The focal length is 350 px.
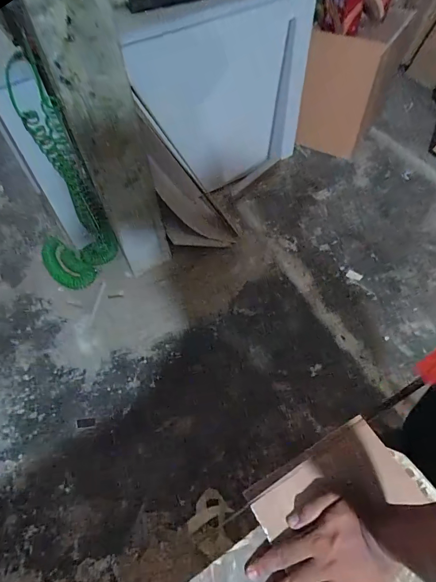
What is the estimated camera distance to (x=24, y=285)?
1.581 metres

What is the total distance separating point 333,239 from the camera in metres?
1.739

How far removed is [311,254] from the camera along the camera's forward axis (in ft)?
5.568

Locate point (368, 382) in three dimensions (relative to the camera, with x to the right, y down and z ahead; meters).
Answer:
(0.562, 0.340, 1.329)

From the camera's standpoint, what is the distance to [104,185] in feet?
4.209

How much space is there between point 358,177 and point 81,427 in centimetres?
180.8

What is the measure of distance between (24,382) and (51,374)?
10.3 cm

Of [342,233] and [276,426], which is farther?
[342,233]

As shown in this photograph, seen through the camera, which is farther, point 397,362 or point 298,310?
point 298,310

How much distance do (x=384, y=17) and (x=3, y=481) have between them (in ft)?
8.726

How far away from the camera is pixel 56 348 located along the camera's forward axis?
57.36 inches

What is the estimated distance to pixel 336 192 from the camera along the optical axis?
1888mm

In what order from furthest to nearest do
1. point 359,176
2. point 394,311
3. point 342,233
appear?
point 359,176 → point 342,233 → point 394,311

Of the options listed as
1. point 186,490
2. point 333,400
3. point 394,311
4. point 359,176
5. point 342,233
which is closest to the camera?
point 186,490

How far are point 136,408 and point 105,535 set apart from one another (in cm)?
39.1

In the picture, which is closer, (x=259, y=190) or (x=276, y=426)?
(x=276, y=426)

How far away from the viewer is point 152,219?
145.4 centimetres

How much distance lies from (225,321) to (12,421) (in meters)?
0.883

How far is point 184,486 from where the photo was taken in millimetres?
1176

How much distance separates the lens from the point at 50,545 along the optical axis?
3.569ft

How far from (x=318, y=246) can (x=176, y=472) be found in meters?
1.159

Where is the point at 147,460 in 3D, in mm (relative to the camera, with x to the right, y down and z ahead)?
(-241, 577, 1205)

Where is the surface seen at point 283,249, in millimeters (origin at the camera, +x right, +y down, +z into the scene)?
(318, -201, 1723)
